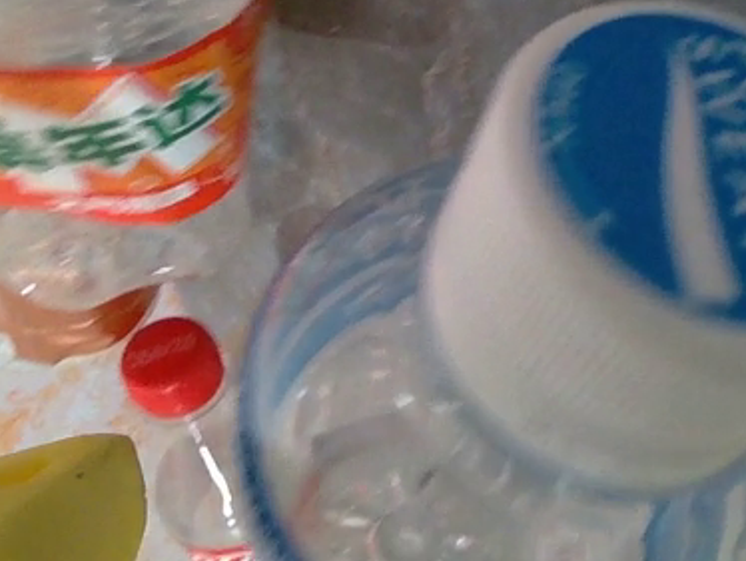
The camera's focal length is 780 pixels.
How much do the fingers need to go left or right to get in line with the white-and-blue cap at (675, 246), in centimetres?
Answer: It comes to 1.0 cm right.
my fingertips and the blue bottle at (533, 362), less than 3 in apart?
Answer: Yes
